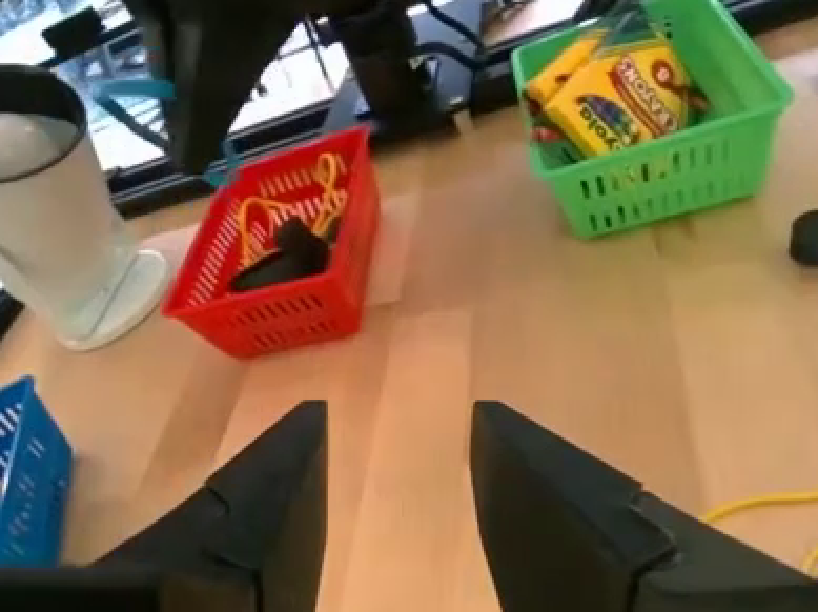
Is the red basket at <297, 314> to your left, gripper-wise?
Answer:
Yes.
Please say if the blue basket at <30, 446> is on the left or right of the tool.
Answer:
Left.
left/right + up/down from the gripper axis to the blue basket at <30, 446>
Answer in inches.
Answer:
7.1 in to the left and 5.7 in down.
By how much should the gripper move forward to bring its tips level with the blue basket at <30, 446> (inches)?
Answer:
9.2 in.
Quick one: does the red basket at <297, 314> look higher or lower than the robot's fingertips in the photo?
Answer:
Higher.
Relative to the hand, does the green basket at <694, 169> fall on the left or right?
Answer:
Right.
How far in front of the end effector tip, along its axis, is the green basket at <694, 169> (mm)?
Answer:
234 mm.
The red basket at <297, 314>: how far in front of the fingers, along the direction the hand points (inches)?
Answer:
10.3 in.
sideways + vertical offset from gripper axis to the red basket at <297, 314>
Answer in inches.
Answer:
1.2 in to the left and 3.0 in down.
